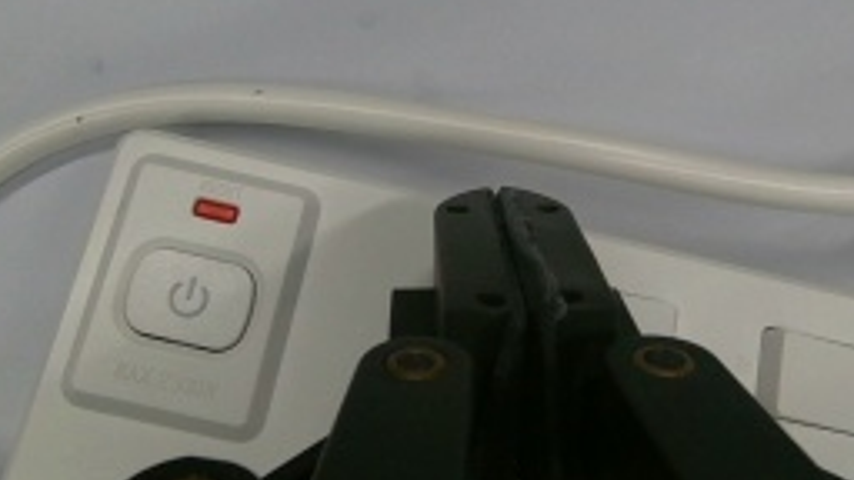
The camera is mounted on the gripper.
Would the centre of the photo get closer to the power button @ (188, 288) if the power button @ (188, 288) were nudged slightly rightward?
Yes.

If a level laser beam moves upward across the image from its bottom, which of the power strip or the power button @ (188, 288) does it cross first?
The power strip.

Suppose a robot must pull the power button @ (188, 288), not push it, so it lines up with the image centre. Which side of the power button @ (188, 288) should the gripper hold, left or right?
Right.

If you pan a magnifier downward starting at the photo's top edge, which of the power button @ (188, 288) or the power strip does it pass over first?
The power button.

